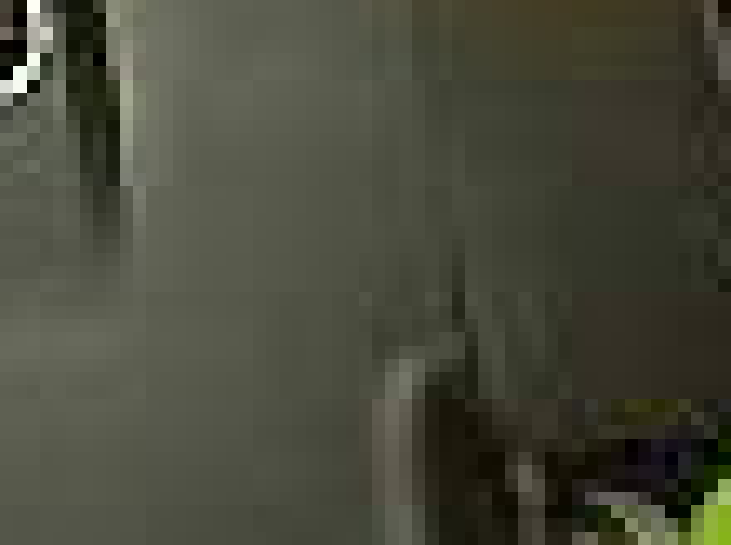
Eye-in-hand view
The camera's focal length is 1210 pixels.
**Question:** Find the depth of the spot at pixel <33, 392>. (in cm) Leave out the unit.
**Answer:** 41.9

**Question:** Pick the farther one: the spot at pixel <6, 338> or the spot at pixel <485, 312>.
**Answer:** spot at pixel <485, 312>

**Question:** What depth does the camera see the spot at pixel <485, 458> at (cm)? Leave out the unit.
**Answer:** 43.3

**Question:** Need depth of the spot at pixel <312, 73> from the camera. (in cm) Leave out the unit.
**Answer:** 47.5

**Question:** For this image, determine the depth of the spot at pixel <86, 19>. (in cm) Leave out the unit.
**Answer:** 45.2

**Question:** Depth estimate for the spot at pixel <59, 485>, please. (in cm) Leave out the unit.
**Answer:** 41.3

